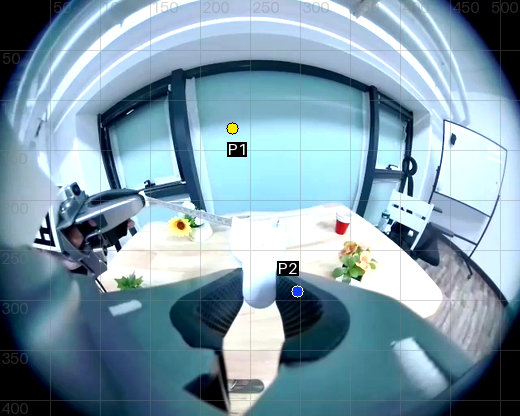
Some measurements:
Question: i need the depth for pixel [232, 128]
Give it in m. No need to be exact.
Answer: 0.80 meters.

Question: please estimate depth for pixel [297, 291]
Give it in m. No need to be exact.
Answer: 0.08 meters.

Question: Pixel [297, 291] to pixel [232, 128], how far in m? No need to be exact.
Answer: 1.01 meters.

